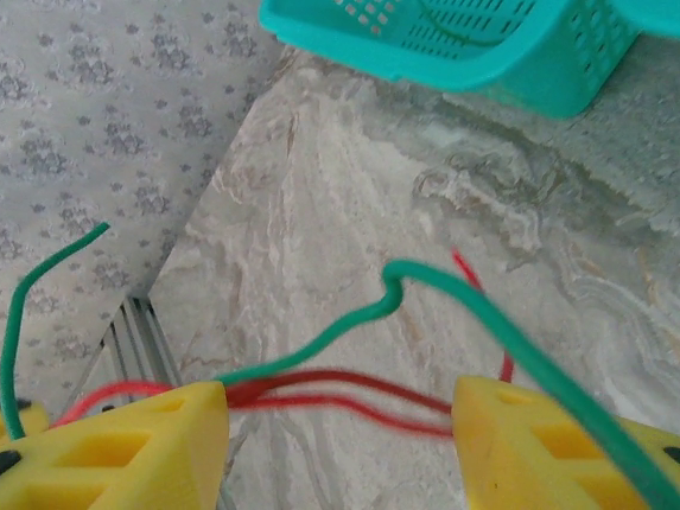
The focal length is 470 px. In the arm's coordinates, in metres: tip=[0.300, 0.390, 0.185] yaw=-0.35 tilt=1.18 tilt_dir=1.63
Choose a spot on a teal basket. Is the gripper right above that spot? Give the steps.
Teal basket: at (514, 12)
Going straight down, the gripper lands at: (609, 457)
Gap right in the image ≈ 0.030 m (measured parallel to the ground, though from here the point appears left of the landing spot)
Gap up in the image ≈ 0.265 m
Image right, in the arm's axes = (cos(yaw), sin(yaw)) = (cos(-0.35), sin(-0.35)) = (0.939, -0.343)
Image up, in the arm's axes = (-sin(yaw), cos(yaw)) = (0.343, 0.939)
Move = gap right × image right + gap up × image up = 0.030 × (0.939, -0.343) + 0.265 × (0.343, 0.939) = (0.119, 0.239) m
Target = tip + move = (0.300, 0.390) + (0.119, 0.239) = (0.419, 0.629) m
Length of the move = √(0.119² + 0.239²) = 0.267 m
Lined up (within 0.02 m)? 0.267 ≥ 0.02, so no
